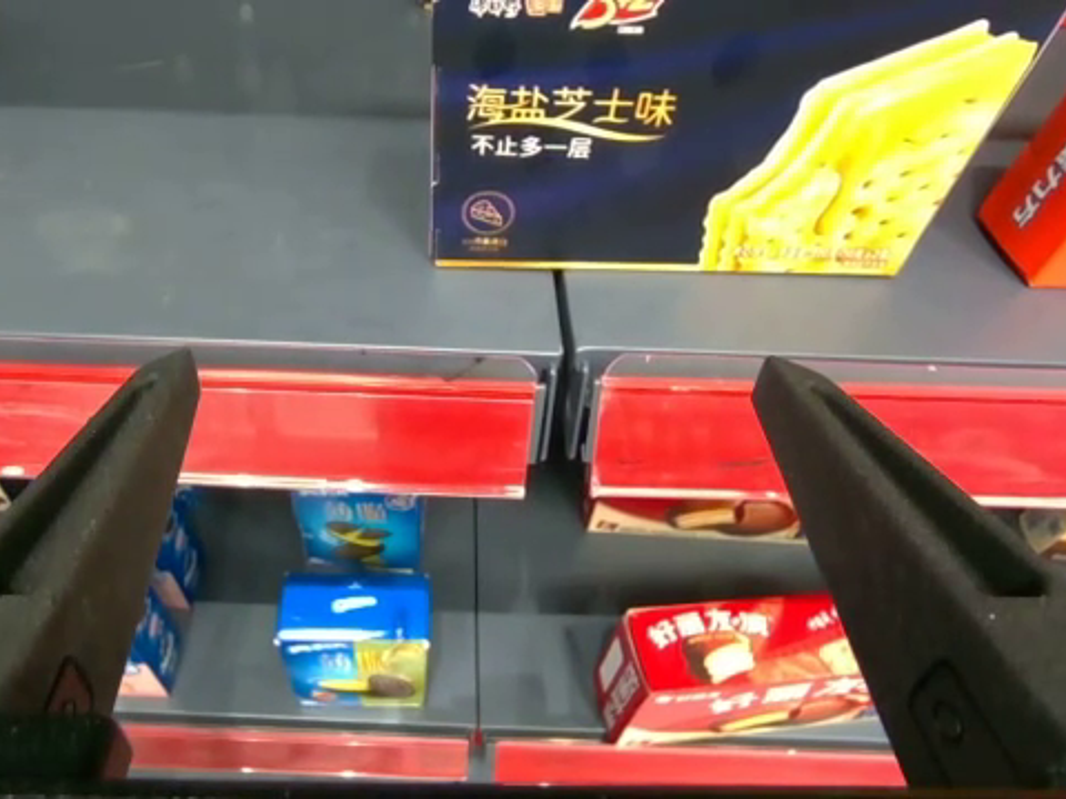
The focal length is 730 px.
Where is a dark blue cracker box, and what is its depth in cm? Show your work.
Location: (725, 134)
Edge pixels: (431, 137), (982, 137)
Span in pixels = 982 - 431 = 551 px
True span ≈ 15.9 cm
Depth = focal length * true span / span in pixels = 730 * 15.9 / 551 = 21.1 cm
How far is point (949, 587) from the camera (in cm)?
7.9
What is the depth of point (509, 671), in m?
0.557
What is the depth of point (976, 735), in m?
0.075
